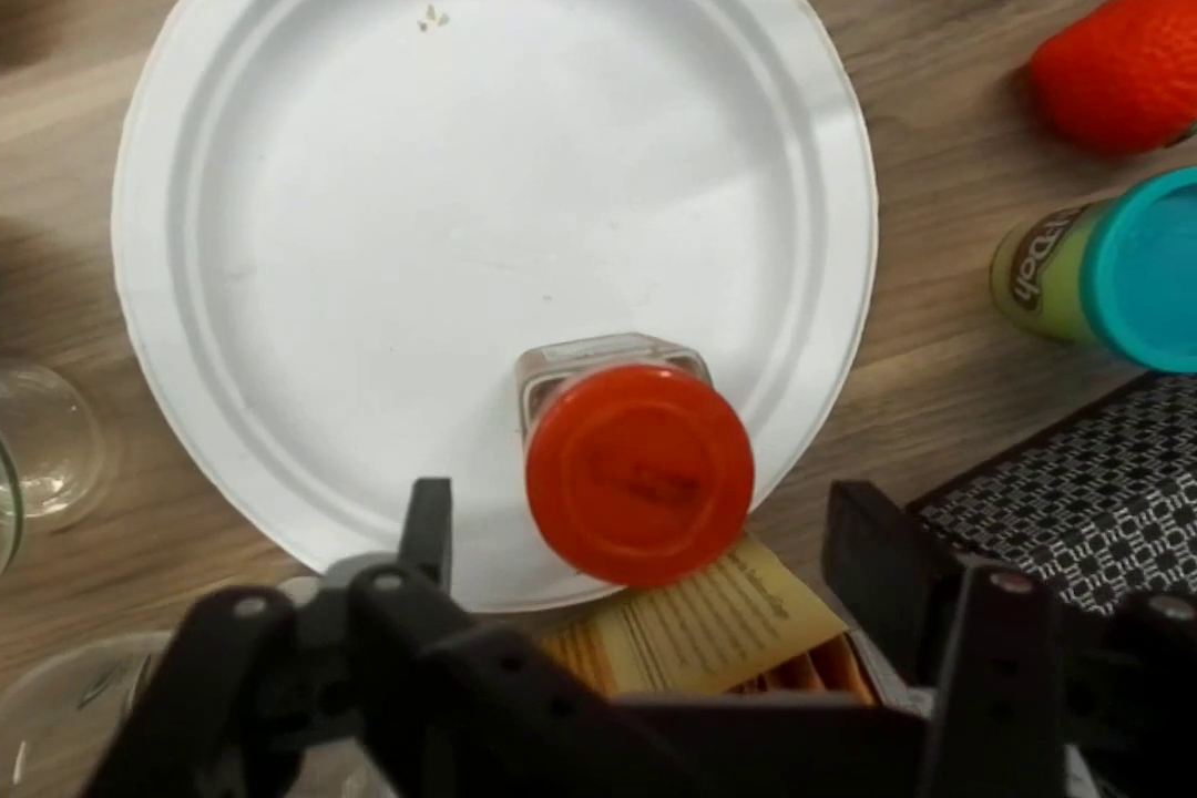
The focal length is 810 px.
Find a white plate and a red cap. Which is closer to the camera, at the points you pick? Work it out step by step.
White plate: pixel (488, 190), depth ≈ 25.1 cm
Red cap: pixel (640, 477), depth ≈ 15.3 cm
Comparison: 15.3 < 25.1
Closer to the camera: red cap
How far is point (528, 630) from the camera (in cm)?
27.0
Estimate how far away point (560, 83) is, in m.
0.245
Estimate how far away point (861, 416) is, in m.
0.261
